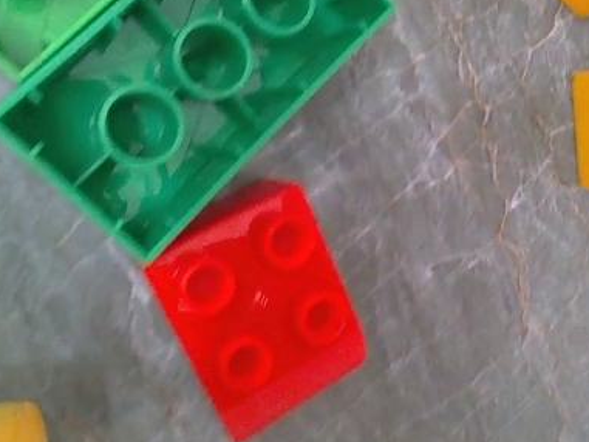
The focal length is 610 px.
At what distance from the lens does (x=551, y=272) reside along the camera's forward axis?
0.162 meters

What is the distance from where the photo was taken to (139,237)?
0.106 m

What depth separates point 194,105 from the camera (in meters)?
0.119

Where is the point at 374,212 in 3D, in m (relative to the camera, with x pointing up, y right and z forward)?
(0.002, 0.019, 0.139)

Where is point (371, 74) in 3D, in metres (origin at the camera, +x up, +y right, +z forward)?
(0.033, 0.017, 0.134)

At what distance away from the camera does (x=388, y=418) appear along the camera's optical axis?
0.148 metres

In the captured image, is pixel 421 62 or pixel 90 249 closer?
pixel 90 249

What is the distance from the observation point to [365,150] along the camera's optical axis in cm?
13.6

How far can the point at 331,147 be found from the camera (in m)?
0.133

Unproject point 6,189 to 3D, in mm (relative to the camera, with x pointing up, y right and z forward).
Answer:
(6, -51, 111)

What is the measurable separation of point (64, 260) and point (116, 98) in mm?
37

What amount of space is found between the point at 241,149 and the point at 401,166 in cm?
5.0

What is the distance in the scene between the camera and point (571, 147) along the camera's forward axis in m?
0.160

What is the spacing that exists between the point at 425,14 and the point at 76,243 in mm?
91

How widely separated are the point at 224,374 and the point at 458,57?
9.1 centimetres

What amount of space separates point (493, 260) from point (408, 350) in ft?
0.107

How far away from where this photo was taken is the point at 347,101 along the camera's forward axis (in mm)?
133

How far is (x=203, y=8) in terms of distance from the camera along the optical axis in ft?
0.388

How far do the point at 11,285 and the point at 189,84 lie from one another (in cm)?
5.0

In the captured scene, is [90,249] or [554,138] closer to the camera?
[90,249]

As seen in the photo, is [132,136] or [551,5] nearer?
[132,136]
